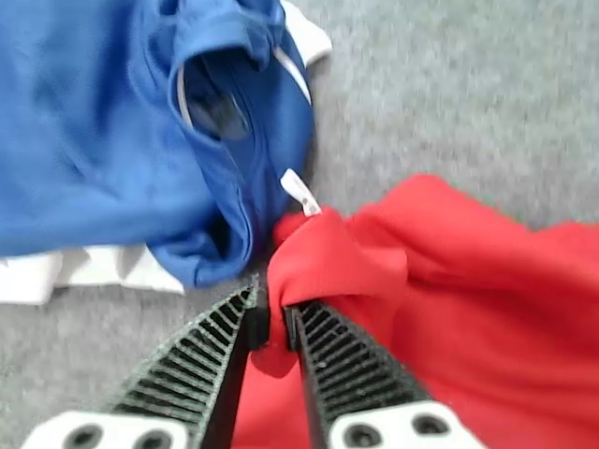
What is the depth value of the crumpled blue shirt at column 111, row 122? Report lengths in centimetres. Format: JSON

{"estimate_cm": 20.4}

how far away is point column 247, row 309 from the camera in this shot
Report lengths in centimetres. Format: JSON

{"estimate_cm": 11.9}

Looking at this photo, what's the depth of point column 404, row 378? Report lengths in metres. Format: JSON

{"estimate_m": 0.088}

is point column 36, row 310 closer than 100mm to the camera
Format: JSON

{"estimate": false}

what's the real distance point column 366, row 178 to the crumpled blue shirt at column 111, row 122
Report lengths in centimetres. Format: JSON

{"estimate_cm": 13.2}

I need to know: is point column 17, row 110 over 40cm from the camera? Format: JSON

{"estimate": false}

